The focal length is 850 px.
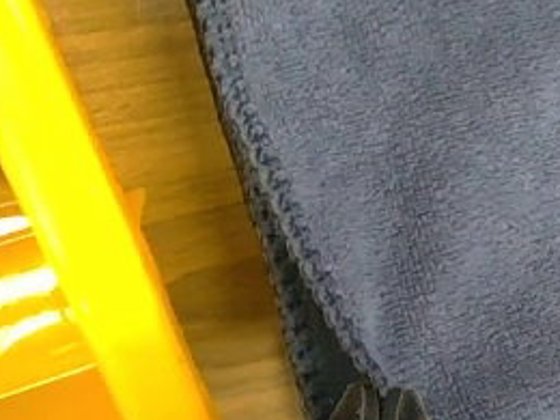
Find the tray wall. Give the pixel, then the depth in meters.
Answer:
(31, 205), 0.123 meters

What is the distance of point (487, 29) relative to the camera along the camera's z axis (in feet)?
0.573

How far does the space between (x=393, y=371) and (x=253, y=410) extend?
0.036 metres

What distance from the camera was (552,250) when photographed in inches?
7.22

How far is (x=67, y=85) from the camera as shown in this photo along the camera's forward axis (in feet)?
0.395

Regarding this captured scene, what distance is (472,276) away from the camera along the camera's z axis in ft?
0.602

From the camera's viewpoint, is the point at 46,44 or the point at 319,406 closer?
the point at 46,44

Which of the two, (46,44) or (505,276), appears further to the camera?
(505,276)

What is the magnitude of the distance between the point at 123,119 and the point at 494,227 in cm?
8.1

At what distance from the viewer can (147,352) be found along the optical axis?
13.3 centimetres

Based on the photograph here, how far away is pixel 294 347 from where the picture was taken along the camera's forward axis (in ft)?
0.614

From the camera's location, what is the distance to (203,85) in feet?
0.589

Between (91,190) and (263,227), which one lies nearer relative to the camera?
(91,190)

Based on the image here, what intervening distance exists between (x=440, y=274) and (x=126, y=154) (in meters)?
0.071

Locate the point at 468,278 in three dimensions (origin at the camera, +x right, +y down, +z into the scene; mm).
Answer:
(42, 15, 184)

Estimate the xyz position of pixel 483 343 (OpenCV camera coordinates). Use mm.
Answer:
(46, 30, 186)

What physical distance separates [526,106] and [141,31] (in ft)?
0.262

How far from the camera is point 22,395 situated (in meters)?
0.192
